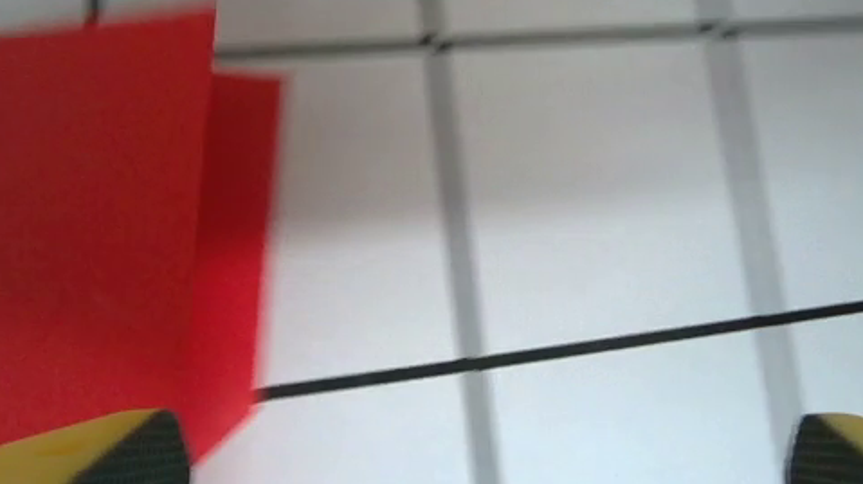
measured fingertip distance to the tile at pixel 595,180 - 0.147 m.
